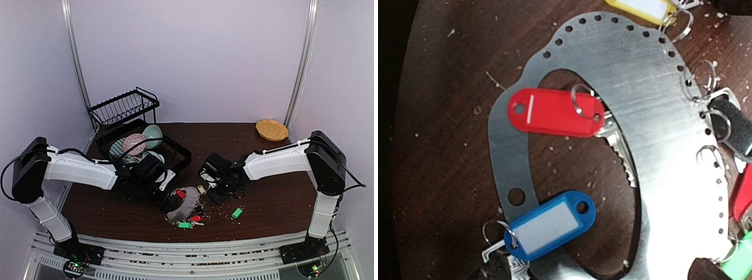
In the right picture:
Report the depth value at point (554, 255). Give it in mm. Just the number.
124
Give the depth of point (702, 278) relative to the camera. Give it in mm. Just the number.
75
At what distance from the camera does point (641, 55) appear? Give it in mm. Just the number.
133
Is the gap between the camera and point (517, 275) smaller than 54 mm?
No
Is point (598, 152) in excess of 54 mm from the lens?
Yes
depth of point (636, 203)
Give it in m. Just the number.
0.129
